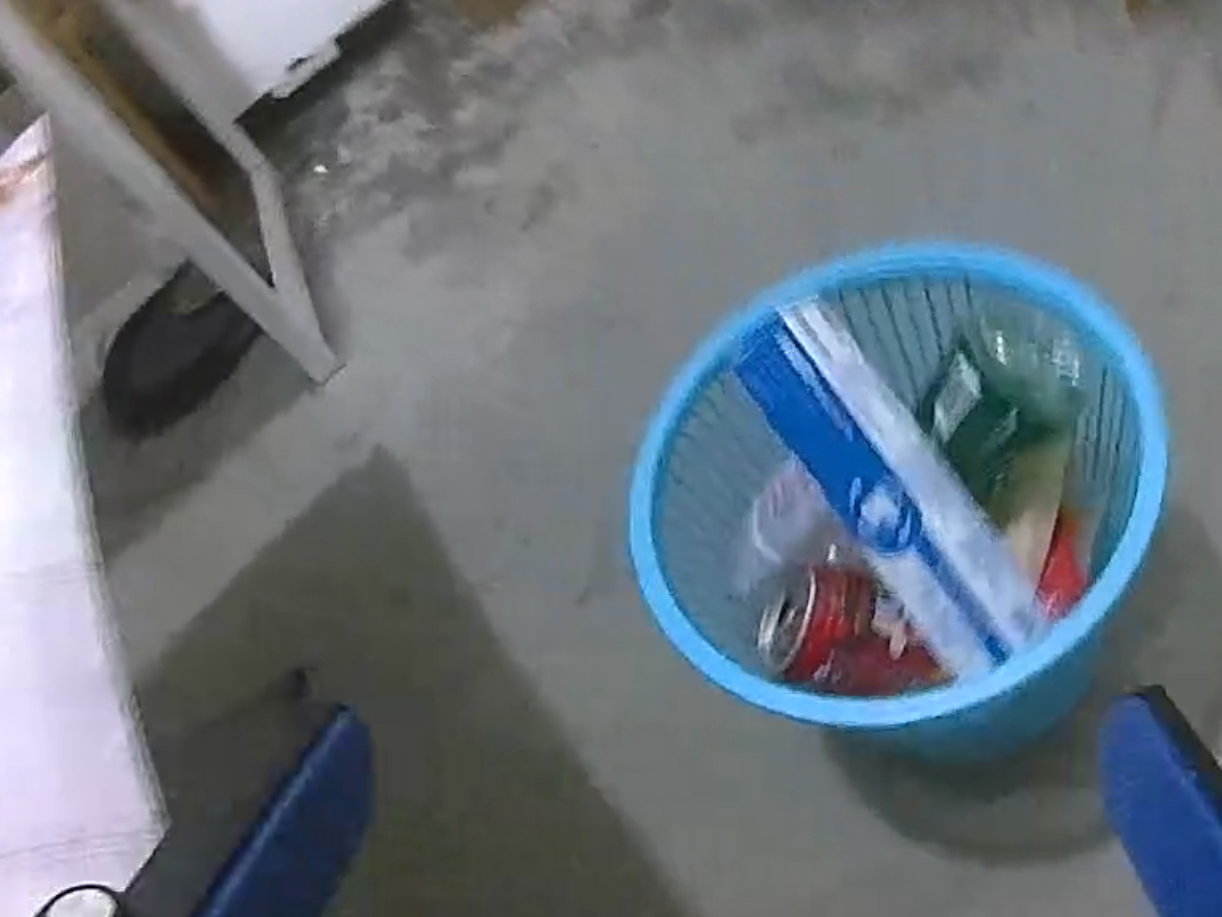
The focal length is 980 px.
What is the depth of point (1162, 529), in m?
0.574
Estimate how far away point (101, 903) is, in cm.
6.6
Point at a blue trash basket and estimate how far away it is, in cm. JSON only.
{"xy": [710, 449], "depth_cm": 49.9}
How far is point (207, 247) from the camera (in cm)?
86.4
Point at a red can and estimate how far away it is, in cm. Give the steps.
Pixel: (834, 636)
Opposite edges: (759, 629), (912, 629)
Size in the image = 912 − 759 = 153 px
True size ≈ 7.6 cm
Distance from the camera = focal length × true size / size in the image = 980 × 7.6 / 153 = 48.7 cm
